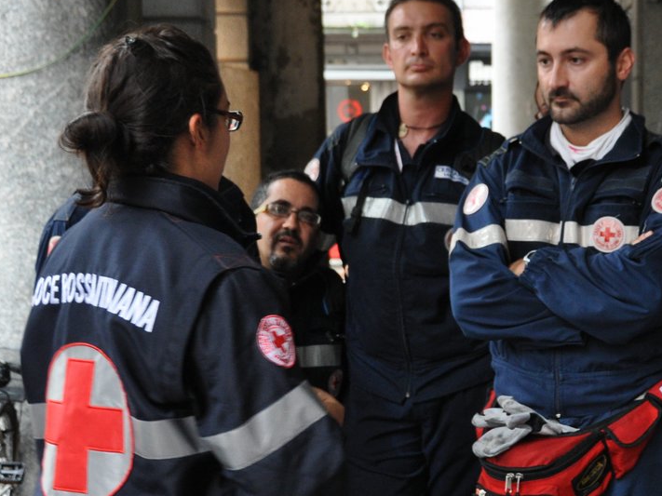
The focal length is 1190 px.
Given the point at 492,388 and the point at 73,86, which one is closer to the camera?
the point at 492,388

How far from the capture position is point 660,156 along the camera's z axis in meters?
2.94

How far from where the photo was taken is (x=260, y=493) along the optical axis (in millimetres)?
2065

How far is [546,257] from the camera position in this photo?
284cm

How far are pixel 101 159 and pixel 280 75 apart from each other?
967cm

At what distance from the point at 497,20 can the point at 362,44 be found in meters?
18.0

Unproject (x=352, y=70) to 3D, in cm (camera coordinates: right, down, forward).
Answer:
(63, -495, 3364)

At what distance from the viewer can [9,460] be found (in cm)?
593

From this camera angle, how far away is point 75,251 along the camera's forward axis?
2.18 m

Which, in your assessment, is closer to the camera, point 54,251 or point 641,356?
point 54,251

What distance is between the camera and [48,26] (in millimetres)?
6131

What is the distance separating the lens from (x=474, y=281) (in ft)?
9.63

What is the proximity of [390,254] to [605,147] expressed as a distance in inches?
30.7

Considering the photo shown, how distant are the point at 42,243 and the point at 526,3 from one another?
1274cm

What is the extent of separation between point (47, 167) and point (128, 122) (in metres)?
4.11

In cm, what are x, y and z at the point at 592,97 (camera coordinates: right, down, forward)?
(66, -38, 299)

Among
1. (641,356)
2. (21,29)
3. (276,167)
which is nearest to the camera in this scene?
(641,356)

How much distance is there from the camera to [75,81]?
617 centimetres

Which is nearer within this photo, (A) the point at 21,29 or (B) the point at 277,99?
(A) the point at 21,29

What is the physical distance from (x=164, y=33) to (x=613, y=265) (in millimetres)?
1147

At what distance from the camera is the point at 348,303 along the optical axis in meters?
3.62

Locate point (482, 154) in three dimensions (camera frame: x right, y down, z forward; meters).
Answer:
(0.45, -0.28, 3.52)

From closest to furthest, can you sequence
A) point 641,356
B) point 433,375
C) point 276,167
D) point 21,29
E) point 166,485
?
point 166,485
point 641,356
point 433,375
point 21,29
point 276,167
